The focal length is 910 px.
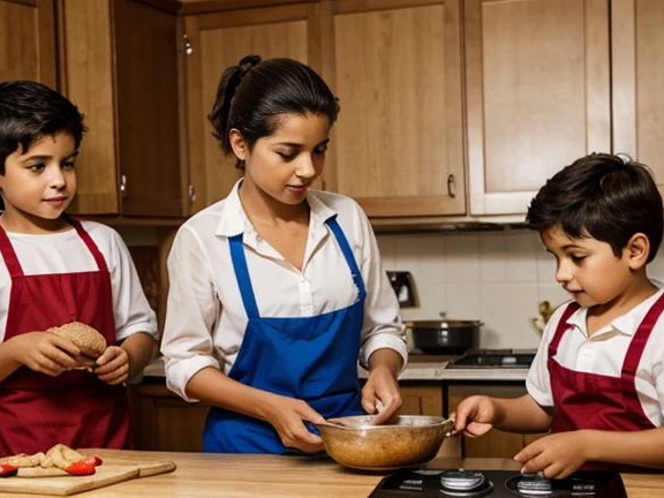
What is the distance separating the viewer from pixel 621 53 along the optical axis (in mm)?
2813

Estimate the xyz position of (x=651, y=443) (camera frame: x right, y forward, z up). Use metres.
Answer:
(0.47, 1.32, -0.29)

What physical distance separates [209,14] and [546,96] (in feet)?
3.97

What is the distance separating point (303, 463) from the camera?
1.42 metres

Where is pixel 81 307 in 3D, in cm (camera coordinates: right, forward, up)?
(-50, 182, -12)

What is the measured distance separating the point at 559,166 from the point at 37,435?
182 centimetres

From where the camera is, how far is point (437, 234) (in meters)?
3.37

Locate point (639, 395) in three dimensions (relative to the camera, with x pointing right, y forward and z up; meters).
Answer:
(0.48, 1.40, -0.23)

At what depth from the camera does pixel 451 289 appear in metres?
3.35

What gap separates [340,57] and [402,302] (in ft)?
3.07

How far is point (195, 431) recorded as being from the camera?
299cm

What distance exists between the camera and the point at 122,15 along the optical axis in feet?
9.63

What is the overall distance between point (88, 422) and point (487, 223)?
1646 mm

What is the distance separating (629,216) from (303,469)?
643 millimetres

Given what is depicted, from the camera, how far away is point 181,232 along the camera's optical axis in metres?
1.62

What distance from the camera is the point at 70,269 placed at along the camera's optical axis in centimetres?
184

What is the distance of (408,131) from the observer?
300 cm

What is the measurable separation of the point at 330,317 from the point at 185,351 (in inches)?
10.1

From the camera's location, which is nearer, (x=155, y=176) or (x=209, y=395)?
(x=209, y=395)

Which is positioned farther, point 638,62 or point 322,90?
point 638,62

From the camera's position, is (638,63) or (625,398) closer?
(625,398)
